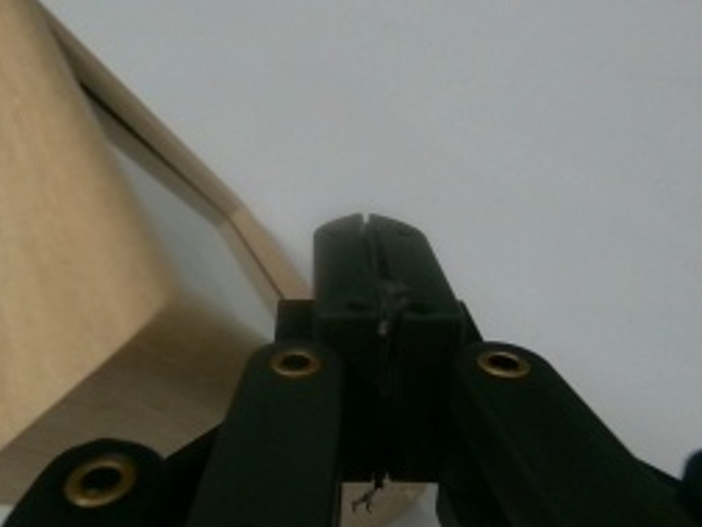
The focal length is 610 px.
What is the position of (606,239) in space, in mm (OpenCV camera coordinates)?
(90, -9, 221)

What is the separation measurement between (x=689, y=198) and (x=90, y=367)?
228 mm

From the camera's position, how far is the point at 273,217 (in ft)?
0.774

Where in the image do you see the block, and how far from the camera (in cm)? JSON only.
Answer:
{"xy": [15, 270], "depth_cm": 6.1}

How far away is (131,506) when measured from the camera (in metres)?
0.052

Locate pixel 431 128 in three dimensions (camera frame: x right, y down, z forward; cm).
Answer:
(3.4, -5.9, 26.4)

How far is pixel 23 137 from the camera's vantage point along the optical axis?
7.3cm

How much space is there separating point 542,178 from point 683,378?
0.295ft

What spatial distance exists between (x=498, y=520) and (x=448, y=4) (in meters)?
0.313

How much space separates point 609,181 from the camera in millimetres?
239

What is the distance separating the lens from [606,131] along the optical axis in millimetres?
256

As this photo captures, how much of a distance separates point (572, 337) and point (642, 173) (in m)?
0.084

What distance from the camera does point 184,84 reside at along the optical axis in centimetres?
29.6

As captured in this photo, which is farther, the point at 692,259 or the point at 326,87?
the point at 326,87

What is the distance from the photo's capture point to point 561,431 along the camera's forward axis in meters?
0.063

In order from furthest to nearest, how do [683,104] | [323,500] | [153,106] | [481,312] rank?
[153,106] → [683,104] → [481,312] → [323,500]

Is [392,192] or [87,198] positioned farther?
[392,192]

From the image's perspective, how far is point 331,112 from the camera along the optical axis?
0.904 ft
